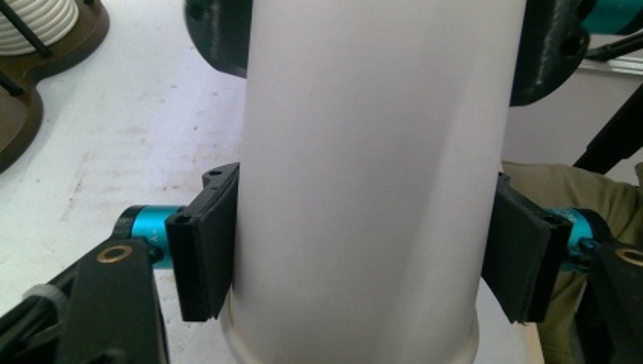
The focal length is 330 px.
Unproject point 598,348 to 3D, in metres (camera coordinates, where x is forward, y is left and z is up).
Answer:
(0.064, -0.054, -0.033)

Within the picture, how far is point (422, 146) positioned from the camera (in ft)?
0.21

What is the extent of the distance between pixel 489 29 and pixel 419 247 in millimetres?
45

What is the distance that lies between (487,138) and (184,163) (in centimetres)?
19.0

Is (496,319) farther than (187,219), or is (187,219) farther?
(496,319)

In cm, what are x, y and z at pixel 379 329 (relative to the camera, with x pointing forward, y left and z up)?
(7.2, -1.3, -3.3)

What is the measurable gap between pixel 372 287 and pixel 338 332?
0.52 inches

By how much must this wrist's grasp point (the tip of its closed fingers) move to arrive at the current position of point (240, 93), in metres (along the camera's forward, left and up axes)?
(0.129, 0.069, 0.071)

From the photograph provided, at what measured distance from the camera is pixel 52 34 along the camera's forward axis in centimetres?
24.4

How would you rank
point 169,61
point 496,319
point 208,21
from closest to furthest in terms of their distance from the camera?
point 208,21 < point 496,319 < point 169,61

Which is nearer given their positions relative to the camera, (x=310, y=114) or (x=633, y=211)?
(x=310, y=114)

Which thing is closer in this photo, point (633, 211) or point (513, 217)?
point (513, 217)

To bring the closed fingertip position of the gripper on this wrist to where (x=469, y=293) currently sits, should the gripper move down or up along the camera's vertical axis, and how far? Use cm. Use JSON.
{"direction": "down", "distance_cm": 2.1}

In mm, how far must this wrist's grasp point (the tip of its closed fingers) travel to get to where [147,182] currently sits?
152

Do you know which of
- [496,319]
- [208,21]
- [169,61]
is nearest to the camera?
[208,21]

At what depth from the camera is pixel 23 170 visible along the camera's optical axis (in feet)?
0.69

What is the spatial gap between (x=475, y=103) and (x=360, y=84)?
24 mm

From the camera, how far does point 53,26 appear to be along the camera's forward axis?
24.4 centimetres

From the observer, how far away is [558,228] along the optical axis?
65 millimetres

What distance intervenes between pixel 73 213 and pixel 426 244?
0.701ft

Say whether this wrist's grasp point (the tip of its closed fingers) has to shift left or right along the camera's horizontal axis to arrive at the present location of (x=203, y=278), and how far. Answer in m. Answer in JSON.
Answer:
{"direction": "left", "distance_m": 0.037}

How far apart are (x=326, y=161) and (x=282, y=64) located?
0.02 meters

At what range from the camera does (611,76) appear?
1.07 metres

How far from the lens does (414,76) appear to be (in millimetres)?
61

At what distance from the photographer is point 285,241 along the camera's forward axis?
2.83 inches

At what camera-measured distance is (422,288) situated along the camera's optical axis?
71 millimetres

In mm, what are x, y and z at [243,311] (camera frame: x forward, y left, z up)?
(84, 20, -34)
